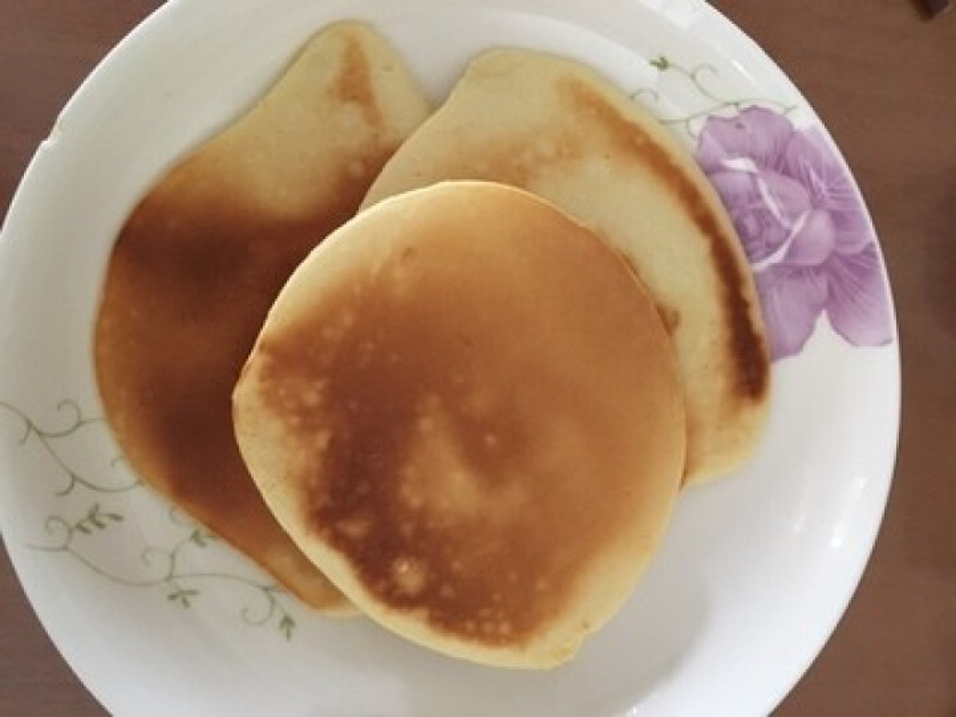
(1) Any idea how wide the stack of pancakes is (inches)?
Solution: 6.3
